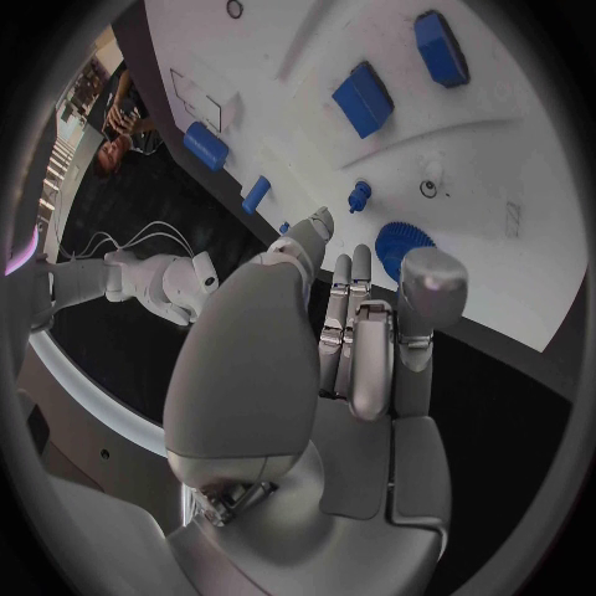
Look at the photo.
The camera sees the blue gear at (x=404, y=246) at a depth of 10.6 cm.
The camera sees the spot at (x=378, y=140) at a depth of 6.7 cm.
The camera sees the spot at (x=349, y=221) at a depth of 15.2 cm.
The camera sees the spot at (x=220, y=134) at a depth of 15.1 cm.
